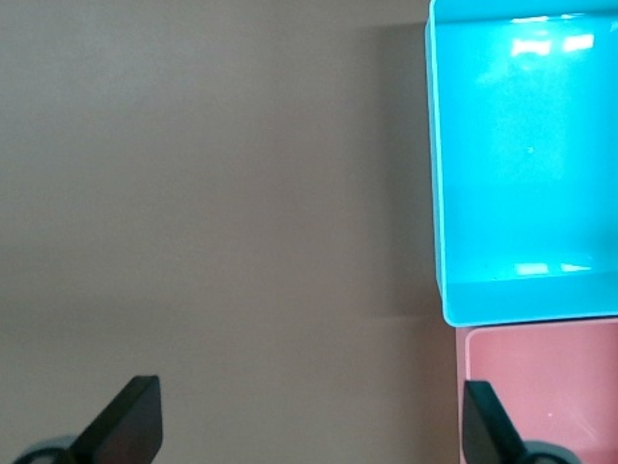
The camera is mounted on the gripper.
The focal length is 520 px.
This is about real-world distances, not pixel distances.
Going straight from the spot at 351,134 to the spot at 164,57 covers 22 cm.
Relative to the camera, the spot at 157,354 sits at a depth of 65 cm.
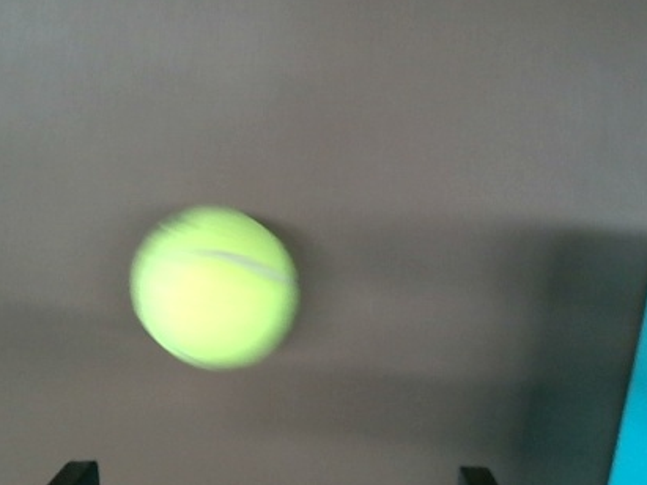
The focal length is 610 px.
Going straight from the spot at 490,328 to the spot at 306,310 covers 9 cm.
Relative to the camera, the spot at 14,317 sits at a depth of 29 cm.
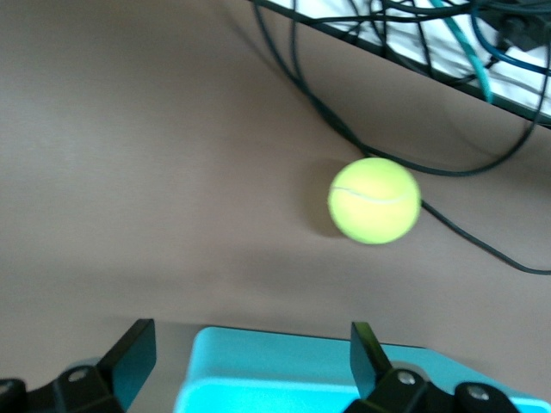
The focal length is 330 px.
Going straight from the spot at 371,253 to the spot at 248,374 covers 16 cm.
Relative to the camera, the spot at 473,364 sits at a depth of 32 cm.
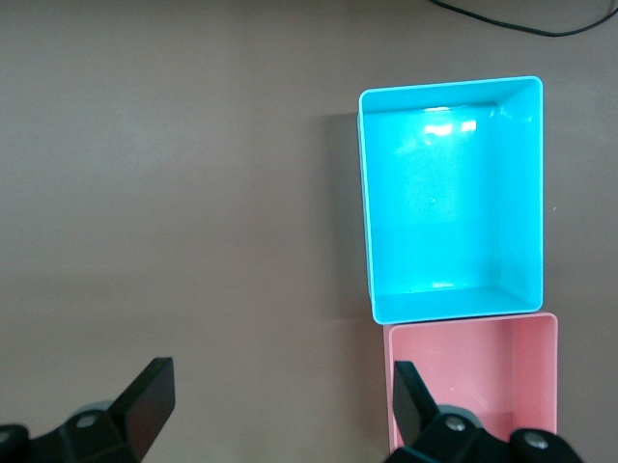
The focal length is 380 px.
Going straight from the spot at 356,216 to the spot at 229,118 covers 26 cm.
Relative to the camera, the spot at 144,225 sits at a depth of 61 cm.
